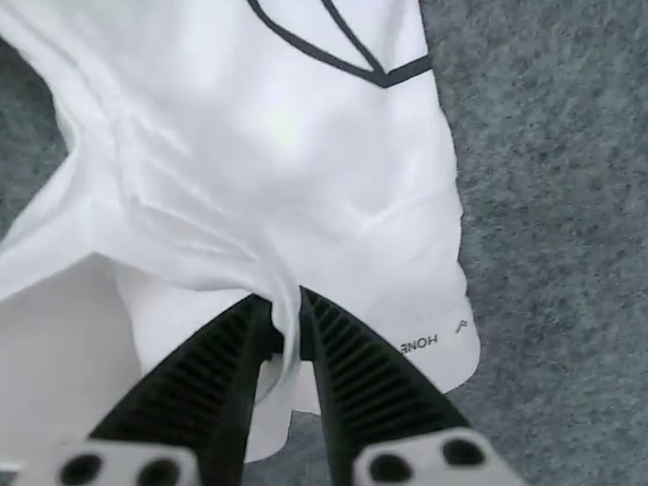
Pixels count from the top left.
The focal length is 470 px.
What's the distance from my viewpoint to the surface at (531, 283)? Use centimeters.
19.5 centimeters
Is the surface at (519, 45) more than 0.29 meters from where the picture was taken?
no
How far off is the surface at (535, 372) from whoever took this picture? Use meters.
0.214 meters
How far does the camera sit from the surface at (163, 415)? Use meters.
0.081 meters
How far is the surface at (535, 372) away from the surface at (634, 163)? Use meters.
0.098 meters
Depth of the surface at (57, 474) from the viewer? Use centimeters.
6.9 centimeters
